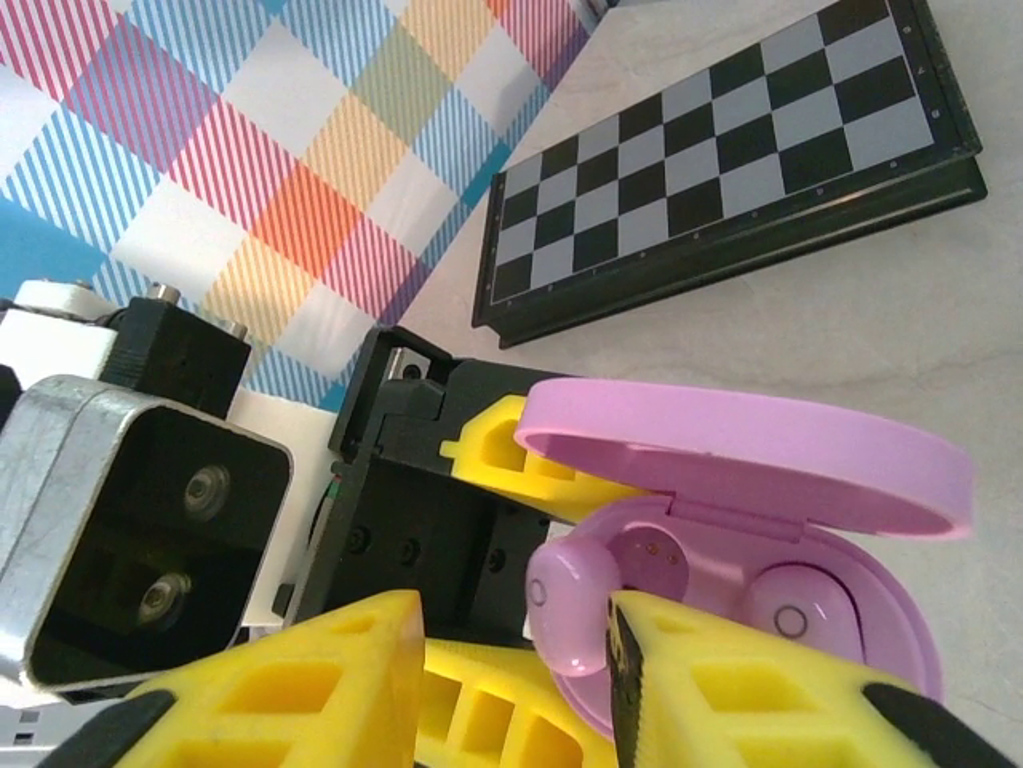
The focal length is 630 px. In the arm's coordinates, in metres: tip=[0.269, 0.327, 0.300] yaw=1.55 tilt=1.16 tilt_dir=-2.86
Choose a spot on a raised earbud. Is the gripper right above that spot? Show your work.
Raised earbud: at (579, 591)
Where the gripper would land: (553, 637)
Gap right in the image ~ 0.006 m
Gap up in the image ~ 0.006 m
Image right, in the arm's axes = (cos(yaw), sin(yaw)) = (cos(1.55), sin(1.55)) = (0.021, 1.000)
Image up, in the arm's axes = (-sin(yaw), cos(yaw)) = (-1.000, 0.021)
Move = gap right * image right + gap up * image up = 0.006 * (0.021, 1.000) + 0.006 * (-1.000, 0.021) = (-0.006, 0.006) m
Target = tip + move = (0.269, 0.327) + (-0.006, 0.006) = (0.263, 0.333) m
Distance to move = sqrt((-0.006)**2 + 0.006**2) = 0.008 m
Lined up (within 0.02 m)? 0.008 < 0.02, so yes
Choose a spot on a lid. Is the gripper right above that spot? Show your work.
Lid: at (750, 456)
Where the gripper would land: (553, 637)
Gap right in the image ~ 0.042 m
Gap up in the image ~ 0.008 m
Image right, in the arm's axes = (cos(yaw), sin(yaw)) = (cos(1.55), sin(1.55)) = (0.021, 1.000)
Image up, in the arm's axes = (-sin(yaw), cos(yaw)) = (-1.000, 0.021)
Move = gap right * image right + gap up * image up = 0.042 * (0.021, 1.000) + 0.008 * (-1.000, 0.021) = (-0.007, 0.042) m
Target = tip + move = (0.269, 0.327) + (-0.007, 0.042) = (0.262, 0.369) m
Distance to move = sqrt((-0.007)**2 + 0.042**2) = 0.043 m
Lined up (within 0.02 m)? 0.043 >= 0.02, so no
